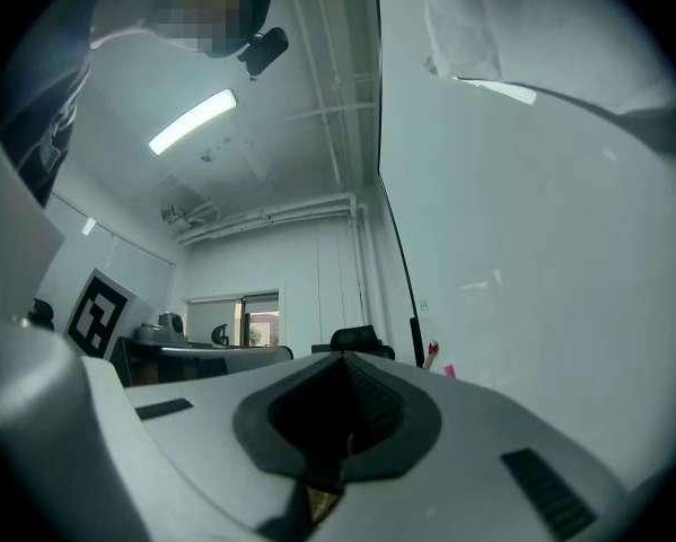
Query: Work out how far point (272,191) is from the camera's viewpoint. [m] Round it. Format: JSON
Result: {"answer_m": 2.7}
Query: Of point (254,188) and point (335,314), which one is farther from the camera? Format: JSON
Result: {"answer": "point (254,188)"}
Query: Point (261,251) is how far from point (335,314)? [m] Round it. Format: JSON
Result: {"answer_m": 1.6}
